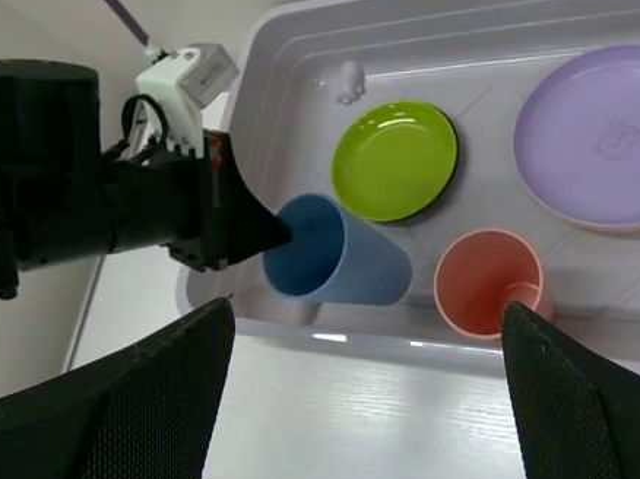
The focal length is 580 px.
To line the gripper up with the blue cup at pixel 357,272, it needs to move 0.8 inches to the left.
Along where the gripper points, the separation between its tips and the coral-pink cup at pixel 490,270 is 8.9 inches.
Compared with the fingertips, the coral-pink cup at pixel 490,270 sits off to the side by 3.7 inches to the right.
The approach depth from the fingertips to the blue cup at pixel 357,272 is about 7.4 inches.
